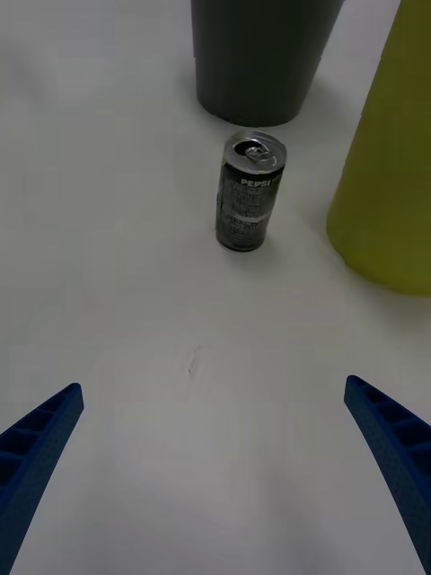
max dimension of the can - 4.3 inches
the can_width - 1.9 inches
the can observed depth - 10.6 inches
